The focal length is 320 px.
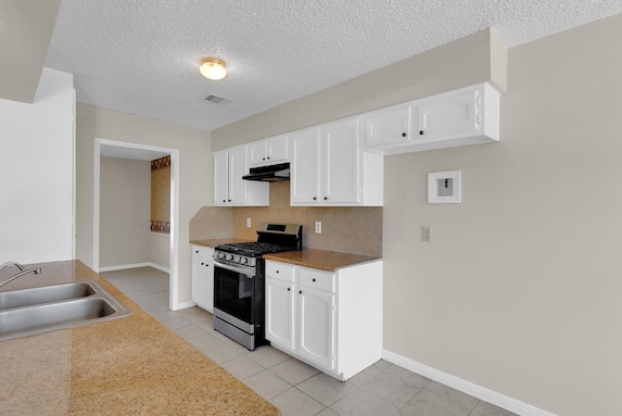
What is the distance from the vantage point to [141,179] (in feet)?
23.1

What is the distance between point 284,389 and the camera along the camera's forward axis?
2.38 meters

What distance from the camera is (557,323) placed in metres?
1.99

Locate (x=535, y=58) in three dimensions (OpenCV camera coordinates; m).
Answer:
(1.48, -0.98, 2.11)

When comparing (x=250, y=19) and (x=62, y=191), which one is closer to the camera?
(x=250, y=19)

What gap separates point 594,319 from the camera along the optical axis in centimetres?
187

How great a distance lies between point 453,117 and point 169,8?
1864 mm

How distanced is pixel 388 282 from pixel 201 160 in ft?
10.1

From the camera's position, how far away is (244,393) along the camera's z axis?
2.61 feet

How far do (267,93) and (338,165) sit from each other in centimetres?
104

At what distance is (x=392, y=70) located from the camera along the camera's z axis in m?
2.49

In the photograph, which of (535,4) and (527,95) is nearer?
(535,4)

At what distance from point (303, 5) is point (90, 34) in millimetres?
1418

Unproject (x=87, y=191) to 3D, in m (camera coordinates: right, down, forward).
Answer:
(-2.34, -0.17, 3.35)

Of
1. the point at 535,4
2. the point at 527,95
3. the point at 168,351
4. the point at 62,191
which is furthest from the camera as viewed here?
the point at 62,191

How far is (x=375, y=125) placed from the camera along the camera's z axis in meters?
2.59

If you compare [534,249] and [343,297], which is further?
[343,297]

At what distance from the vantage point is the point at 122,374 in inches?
34.2

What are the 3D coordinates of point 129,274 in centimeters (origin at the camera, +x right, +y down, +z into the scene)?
(-355, 130, 624)

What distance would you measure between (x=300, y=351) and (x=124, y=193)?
5.80m

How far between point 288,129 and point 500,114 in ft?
6.33

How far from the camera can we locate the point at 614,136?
6.00ft

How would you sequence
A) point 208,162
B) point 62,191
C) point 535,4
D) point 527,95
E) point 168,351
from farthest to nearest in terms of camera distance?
point 208,162 > point 62,191 > point 527,95 > point 535,4 > point 168,351
